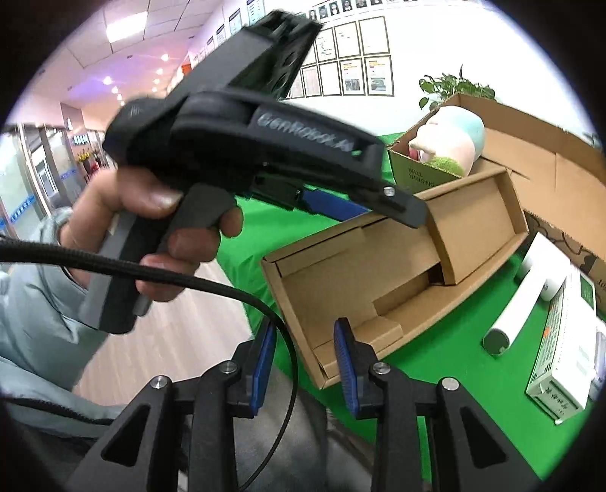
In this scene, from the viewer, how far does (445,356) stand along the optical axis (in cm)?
15.2

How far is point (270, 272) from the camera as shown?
0.395 ft

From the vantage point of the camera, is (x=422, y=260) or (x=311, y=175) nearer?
(x=311, y=175)

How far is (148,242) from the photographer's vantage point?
93 mm

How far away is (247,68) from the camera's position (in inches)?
2.84

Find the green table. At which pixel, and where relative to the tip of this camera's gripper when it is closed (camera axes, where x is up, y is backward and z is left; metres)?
[470,365], offset (-0.049, -0.010, -0.135)

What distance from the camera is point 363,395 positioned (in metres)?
0.070

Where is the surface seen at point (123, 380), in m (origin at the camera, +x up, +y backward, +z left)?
(-0.669, -0.872, 1.002)

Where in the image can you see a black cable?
[227, 291]

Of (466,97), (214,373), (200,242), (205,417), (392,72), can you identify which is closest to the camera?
(205,417)

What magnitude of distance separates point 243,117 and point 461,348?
0.702ft

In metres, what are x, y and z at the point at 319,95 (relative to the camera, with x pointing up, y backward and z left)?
(1.290, -1.504, -0.124)

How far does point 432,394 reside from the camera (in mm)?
67

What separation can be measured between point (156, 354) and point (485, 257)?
4.459 ft

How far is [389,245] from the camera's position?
0.468ft

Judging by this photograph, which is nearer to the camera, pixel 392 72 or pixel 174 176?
pixel 174 176

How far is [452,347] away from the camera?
0.156 metres

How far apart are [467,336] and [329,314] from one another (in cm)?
13.5

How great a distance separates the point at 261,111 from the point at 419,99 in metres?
1.418
